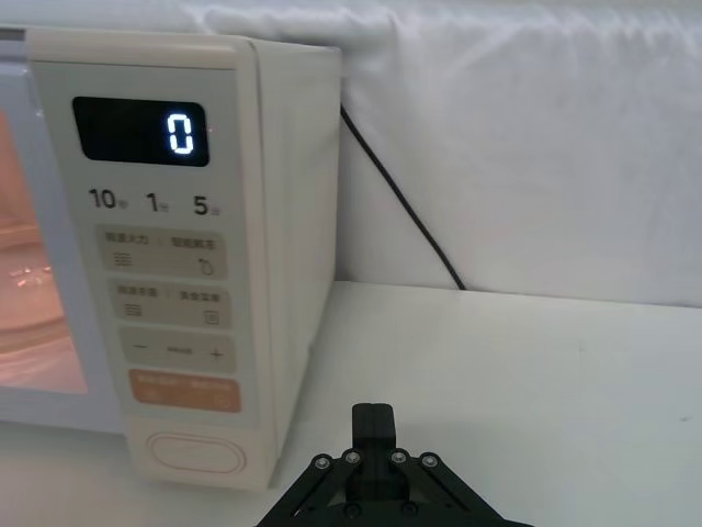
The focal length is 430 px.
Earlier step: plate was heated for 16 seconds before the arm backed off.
how far away is the surface at (484, 228) from the camera in this shot That's 48.0 cm.
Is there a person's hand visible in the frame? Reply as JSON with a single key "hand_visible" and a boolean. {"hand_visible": false}
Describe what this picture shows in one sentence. A white microwave with a lit interior sits on a white surface in front of a white cloth, with a black cable behind it and a black gripper at the bottom of the frame.
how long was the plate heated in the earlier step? 16 seconds
Compute the norm of the vector from the button at (192, 452) to the surface at (484, 228). It comes to 36.6 cm.
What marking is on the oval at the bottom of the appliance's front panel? thin reddish oval outlines
Please report the distance between the lens and the surface at (653, 340). That's 43.7 cm.
